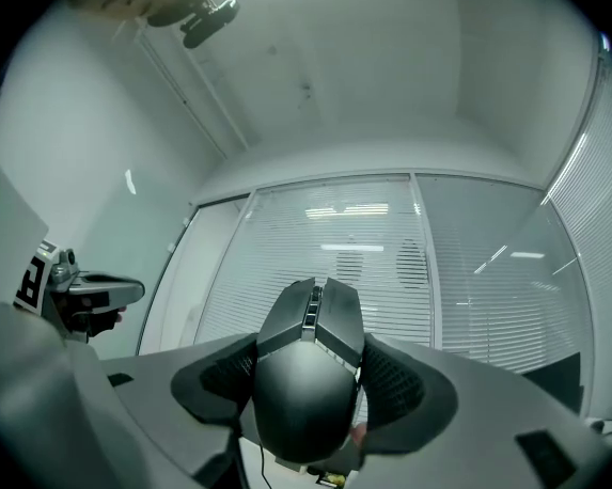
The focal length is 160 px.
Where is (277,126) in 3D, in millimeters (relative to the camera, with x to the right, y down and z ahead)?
(-405, -1661, 1985)

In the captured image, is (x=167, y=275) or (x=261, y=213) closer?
(x=261, y=213)

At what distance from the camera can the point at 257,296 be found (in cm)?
89.4

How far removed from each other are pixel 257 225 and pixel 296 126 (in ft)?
5.36

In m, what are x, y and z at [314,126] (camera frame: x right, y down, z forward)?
(0.107, -1.539, 1.852)

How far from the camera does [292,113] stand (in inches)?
70.40

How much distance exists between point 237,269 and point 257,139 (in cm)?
211.1

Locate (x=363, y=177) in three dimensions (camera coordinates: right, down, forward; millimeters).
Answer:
(418, -490, 1100)

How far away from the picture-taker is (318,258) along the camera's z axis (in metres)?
0.90

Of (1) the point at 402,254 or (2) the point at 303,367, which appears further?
(1) the point at 402,254

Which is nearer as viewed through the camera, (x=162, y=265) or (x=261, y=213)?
(x=261, y=213)

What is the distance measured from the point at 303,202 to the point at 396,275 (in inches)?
31.55

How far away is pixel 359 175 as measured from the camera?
1098 mm

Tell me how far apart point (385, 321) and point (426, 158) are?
1.23m

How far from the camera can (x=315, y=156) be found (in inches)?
55.67

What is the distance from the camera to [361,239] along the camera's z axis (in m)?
0.87

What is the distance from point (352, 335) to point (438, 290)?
77.7 centimetres

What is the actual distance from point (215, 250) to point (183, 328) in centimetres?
78.1

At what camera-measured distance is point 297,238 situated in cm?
102.2

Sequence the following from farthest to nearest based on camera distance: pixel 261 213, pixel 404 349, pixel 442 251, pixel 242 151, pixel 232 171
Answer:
pixel 242 151, pixel 232 171, pixel 261 213, pixel 442 251, pixel 404 349

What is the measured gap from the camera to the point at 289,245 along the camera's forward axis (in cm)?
101.3

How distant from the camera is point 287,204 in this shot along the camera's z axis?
4.021 feet

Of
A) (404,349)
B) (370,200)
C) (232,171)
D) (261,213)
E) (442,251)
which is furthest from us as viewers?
(232,171)
